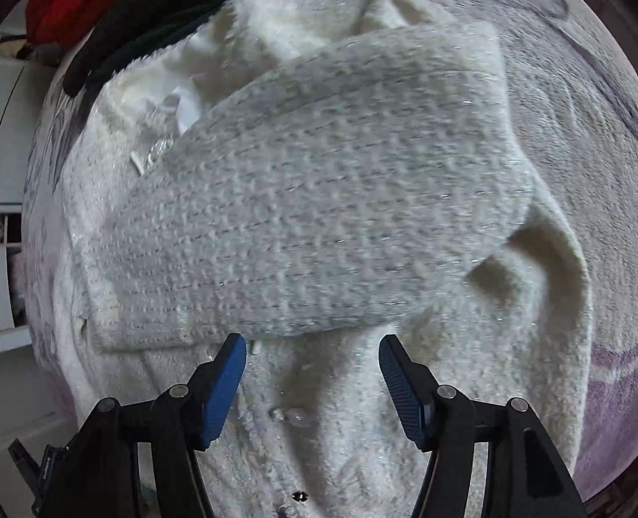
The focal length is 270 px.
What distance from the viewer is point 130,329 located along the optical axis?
5.49 inches

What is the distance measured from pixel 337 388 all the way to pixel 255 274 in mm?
70

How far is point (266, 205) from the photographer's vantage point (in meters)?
0.110

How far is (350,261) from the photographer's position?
110mm

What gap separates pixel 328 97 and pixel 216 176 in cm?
5.9

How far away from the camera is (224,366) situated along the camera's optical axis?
80 millimetres

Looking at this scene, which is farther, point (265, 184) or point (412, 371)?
point (265, 184)

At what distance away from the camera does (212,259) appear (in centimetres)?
12.3

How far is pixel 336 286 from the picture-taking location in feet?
0.375

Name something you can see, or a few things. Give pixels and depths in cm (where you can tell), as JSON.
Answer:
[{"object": "folded-over sleeve", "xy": [313, 202], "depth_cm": 10.6}, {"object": "red cloth", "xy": [69, 9]}]

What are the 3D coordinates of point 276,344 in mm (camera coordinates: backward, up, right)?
(-133, -45, -22)

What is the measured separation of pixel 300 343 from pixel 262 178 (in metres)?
0.083

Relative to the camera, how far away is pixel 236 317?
0.127 m

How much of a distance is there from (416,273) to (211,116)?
0.375 feet

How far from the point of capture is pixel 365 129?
9.3 centimetres

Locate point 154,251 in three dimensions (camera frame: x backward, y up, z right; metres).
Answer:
(-0.129, 0.005, -0.092)

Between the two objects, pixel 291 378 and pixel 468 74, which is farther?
pixel 291 378

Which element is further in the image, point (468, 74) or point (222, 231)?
point (222, 231)
